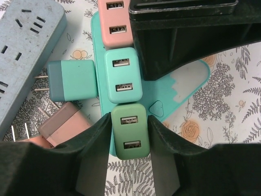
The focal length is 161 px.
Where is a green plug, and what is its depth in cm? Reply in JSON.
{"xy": [129, 130], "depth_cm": 11.7}
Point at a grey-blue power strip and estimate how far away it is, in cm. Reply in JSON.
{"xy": [24, 49], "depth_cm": 15.0}
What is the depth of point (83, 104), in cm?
18.6
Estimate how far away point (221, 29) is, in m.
0.097
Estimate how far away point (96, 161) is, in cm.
8.5
